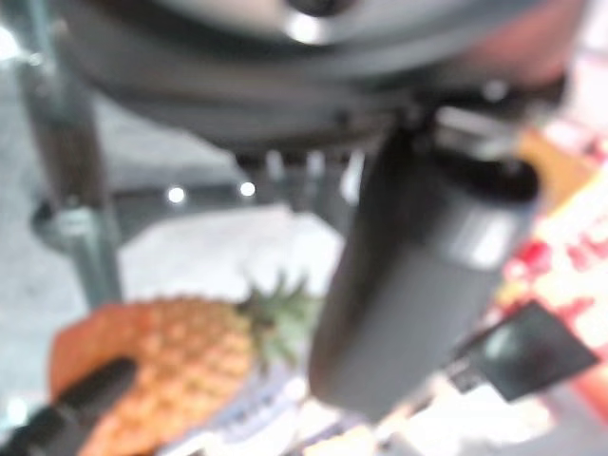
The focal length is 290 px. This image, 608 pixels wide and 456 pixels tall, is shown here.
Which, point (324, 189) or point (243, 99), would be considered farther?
point (324, 189)

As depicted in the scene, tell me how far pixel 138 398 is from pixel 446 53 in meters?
0.216

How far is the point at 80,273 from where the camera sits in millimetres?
248

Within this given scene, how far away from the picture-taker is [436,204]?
0.051 metres

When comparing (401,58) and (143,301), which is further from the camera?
(143,301)

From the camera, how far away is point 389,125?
5.9cm

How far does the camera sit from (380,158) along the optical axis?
60mm

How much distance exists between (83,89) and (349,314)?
181 mm

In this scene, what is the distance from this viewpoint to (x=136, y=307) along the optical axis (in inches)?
7.62

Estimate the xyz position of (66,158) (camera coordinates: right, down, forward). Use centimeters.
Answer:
(-15.0, -4.8, 17.0)

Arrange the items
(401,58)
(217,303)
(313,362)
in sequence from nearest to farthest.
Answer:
(401,58)
(313,362)
(217,303)

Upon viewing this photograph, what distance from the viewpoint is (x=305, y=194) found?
0.176 metres

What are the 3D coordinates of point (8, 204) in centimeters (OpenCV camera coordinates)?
(-48.9, -5.5, 44.6)

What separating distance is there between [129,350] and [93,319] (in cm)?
3.9

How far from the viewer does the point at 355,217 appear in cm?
6.8

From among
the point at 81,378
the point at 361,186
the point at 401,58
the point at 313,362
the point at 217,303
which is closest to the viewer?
the point at 401,58

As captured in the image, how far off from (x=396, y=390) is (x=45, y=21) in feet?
0.666

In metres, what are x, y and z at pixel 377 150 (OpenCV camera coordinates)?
(0.014, -0.020, 0.066)

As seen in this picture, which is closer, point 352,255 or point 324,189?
point 352,255

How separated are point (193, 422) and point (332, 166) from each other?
18.8 centimetres

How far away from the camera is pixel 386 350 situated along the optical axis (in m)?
0.074

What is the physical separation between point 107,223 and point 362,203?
243 millimetres

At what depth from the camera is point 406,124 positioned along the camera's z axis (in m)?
0.057
